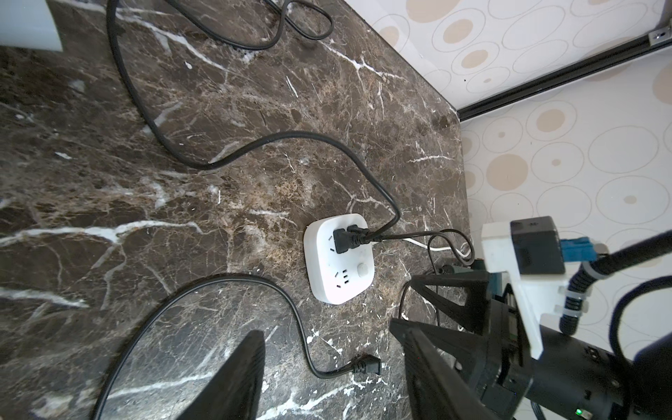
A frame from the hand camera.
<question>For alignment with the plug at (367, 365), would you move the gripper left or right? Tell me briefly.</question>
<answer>right</answer>
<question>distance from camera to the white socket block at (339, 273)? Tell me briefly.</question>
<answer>Close to 28.6 cm.</answer>
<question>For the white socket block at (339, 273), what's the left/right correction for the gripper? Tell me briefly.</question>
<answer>That's 0.8 cm to the right.</answer>
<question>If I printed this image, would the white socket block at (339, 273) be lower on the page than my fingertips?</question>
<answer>No.</answer>
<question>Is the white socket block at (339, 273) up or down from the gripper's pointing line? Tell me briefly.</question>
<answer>The gripper should go down.</answer>
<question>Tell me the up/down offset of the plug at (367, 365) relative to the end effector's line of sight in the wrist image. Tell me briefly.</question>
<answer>Estimate: 23.3 cm down.</answer>
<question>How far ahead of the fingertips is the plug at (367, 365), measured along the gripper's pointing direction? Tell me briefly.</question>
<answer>Around 13.4 cm forward.</answer>
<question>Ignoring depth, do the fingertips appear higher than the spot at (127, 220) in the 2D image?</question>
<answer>No.</answer>
